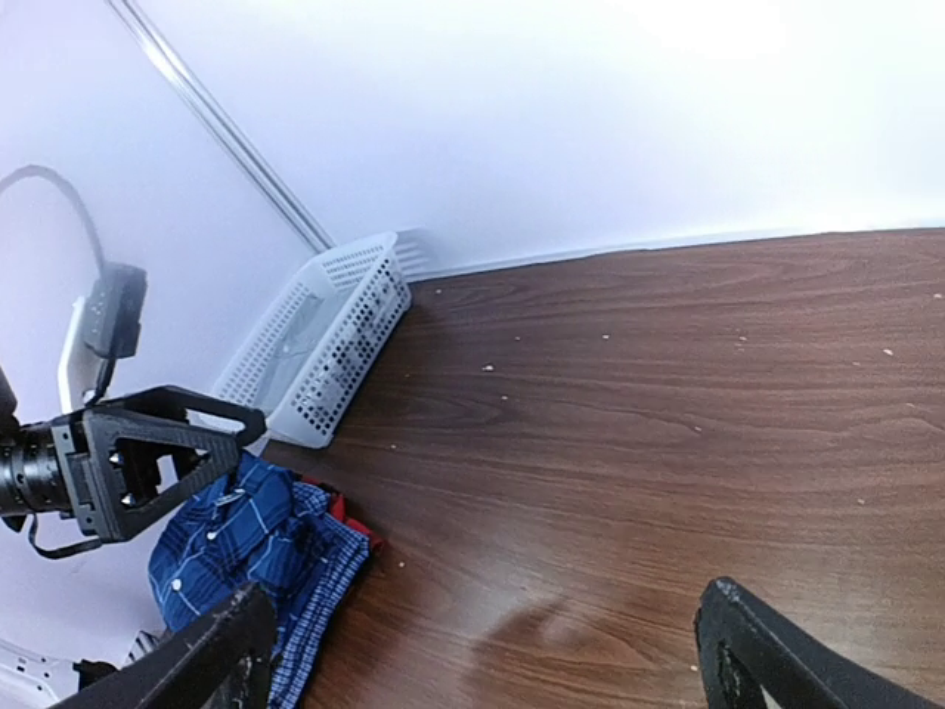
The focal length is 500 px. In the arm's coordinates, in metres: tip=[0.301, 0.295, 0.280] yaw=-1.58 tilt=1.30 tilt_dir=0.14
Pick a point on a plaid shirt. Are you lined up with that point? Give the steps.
Plaid shirt: pixel (260, 528)
Where the gripper would land, going straight down: (695, 706)
Offset right in the image ~ -0.348 m
Offset up in the image ~ 0.185 m
Image right, in the arm's axes = (cos(yaw), sin(yaw)) = (cos(-1.58), sin(-1.58)) = (-0.009, -1.000)
Image up, in the arm's axes = (-sin(yaw), cos(yaw)) = (1.000, -0.009)
Move = offset right * image right + offset up * image up = -0.348 * (-0.009, -1.000) + 0.185 * (1.000, -0.009) = (0.188, 0.346) m
Goal = tip + move = (0.301, 0.295) + (0.188, 0.346) = (0.489, 0.641) m
Distance to move = sqrt(0.188**2 + 0.346**2) = 0.394 m
Lined up (within 0.02 m)? 0.394 >= 0.02, so no
